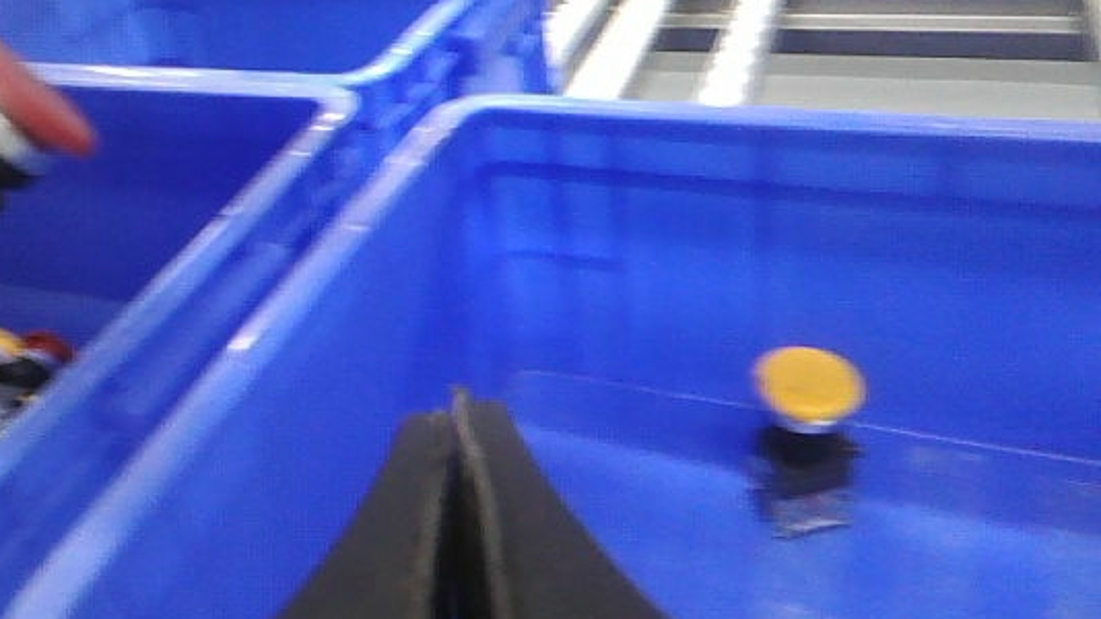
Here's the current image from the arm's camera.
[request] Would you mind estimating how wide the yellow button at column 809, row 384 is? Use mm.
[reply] 38
